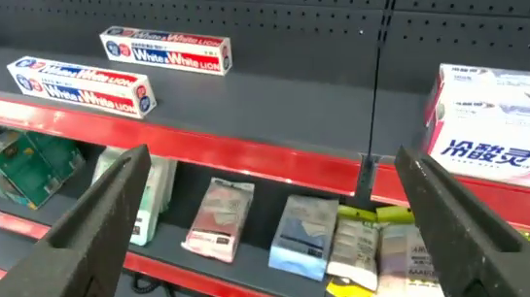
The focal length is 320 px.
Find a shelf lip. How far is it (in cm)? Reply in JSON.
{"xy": [525, 206], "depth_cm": 29.4}
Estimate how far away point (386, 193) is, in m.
0.329
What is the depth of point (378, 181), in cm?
32.8
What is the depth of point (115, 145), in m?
0.423
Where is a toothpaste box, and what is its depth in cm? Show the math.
Location: (196, 53)
Opposite edges: (164, 67), (168, 32)
Size in pixels = √((168 − 164)² + (67 − 32)²) = 35 px
Actual size ≈ 5.0 cm
Depth = focal length × actual size ÷ size in pixels = 320 × 5.0 ÷ 35 = 45.7 cm
